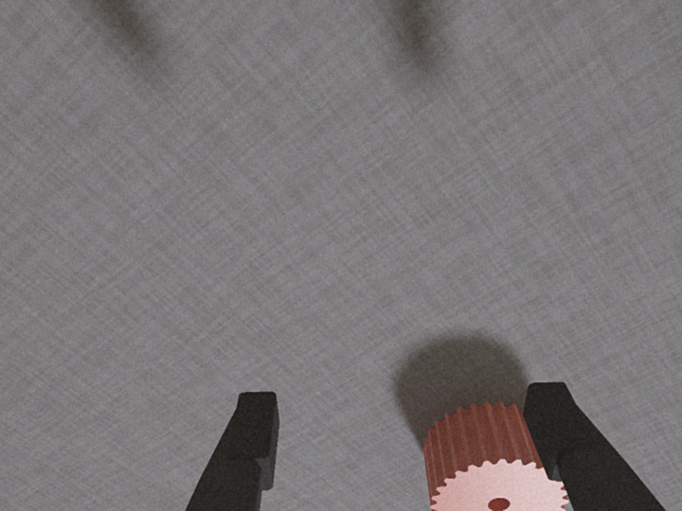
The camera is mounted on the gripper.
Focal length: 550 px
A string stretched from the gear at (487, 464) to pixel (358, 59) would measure 0.103 meters.
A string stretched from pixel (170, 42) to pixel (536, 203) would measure 0.085 meters.
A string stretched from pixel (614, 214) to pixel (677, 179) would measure 0.015 meters.
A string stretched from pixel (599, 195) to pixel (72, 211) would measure 0.121 meters.
